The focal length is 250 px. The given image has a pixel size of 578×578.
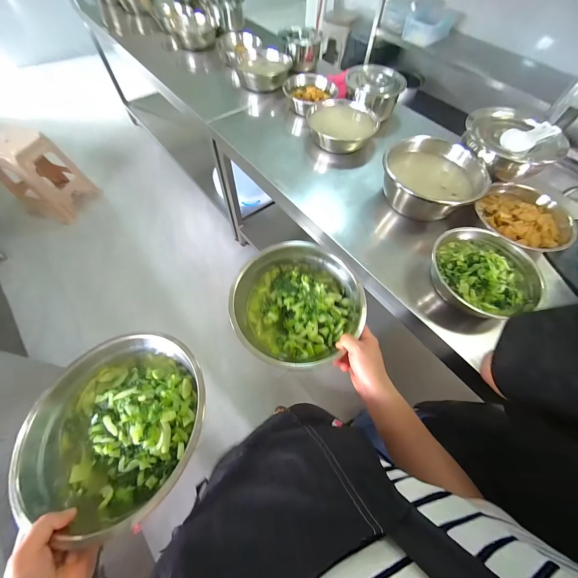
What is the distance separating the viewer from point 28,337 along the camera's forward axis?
4.409ft

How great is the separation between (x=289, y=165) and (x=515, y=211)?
757mm

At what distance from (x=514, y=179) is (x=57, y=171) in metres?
2.64

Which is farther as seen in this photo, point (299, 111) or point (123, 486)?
point (299, 111)

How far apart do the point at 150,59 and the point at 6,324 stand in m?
1.89

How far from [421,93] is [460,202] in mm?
2099

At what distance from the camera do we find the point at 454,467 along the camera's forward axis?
0.32 metres

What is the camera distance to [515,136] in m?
0.80

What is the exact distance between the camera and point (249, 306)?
18.83 inches

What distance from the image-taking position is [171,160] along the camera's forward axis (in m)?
1.97

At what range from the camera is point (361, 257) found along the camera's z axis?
0.78 metres

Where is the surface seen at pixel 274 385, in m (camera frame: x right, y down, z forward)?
(-0.072, 0.486, 1.247)

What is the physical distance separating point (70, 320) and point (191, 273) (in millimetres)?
652

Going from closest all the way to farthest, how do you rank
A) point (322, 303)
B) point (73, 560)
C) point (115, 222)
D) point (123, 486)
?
point (73, 560) → point (123, 486) → point (322, 303) → point (115, 222)

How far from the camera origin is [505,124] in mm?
756

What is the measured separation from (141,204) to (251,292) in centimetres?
189.0

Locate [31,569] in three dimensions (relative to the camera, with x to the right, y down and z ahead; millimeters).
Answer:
(-240, 262, 232)

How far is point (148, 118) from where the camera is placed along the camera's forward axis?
2102mm

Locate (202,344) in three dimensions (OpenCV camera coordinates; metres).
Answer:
(-0.490, 0.312, 1.404)

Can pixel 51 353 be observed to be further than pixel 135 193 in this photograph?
No

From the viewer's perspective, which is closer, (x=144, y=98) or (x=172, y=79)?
(x=172, y=79)

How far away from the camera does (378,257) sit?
77.3cm

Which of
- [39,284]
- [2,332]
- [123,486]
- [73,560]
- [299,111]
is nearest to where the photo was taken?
[73,560]
